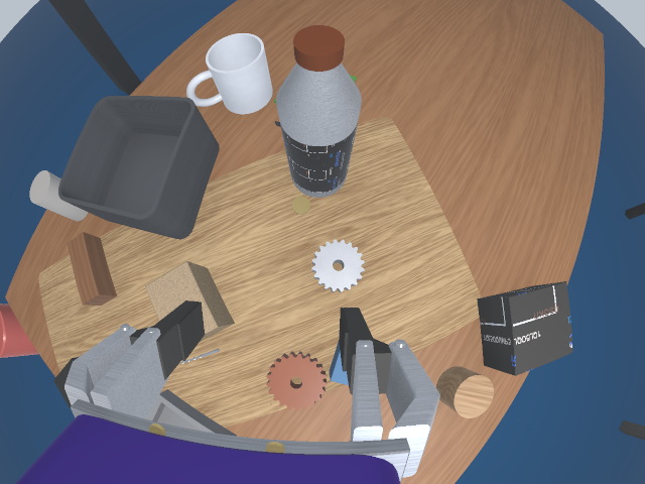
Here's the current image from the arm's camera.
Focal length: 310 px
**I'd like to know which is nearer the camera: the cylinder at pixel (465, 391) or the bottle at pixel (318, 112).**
bottle

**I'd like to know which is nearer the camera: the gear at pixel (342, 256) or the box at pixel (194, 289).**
box

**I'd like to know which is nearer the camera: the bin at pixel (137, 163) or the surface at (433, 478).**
surface at (433, 478)

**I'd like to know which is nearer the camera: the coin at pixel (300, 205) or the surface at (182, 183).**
surface at (182, 183)

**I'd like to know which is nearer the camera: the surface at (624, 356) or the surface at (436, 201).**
surface at (436, 201)

